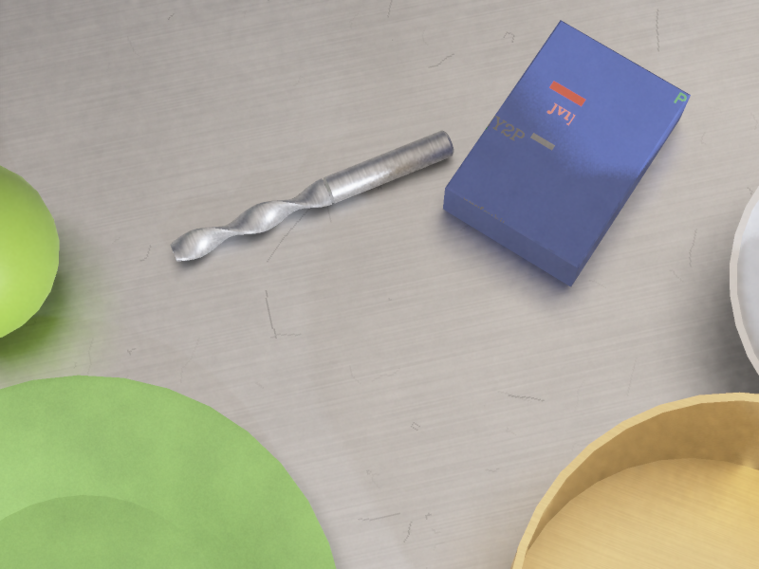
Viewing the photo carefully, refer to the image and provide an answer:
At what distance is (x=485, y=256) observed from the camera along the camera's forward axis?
68.5 centimetres

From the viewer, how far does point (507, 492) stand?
25.73 inches

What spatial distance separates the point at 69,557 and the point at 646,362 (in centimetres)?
25.2

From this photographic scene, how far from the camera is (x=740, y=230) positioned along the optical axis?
0.640 m

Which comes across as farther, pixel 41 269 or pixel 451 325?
pixel 451 325

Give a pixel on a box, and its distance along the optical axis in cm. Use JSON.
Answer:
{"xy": [564, 152], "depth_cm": 67.0}

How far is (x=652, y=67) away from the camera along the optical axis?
0.712m

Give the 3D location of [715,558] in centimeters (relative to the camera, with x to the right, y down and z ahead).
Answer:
(13.6, 11.1, 64.1)

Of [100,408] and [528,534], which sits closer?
[528,534]

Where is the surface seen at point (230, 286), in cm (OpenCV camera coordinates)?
(-6.4, 0.1, 68.1)

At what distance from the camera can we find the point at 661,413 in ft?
1.864

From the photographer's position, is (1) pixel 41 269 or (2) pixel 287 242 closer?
(1) pixel 41 269

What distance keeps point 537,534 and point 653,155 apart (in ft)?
0.563

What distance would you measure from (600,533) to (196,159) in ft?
0.779

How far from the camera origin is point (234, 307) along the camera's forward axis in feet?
2.224

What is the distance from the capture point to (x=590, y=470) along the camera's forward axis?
23.83 inches

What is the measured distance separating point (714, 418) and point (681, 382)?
3.03 inches

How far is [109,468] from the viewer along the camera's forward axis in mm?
649
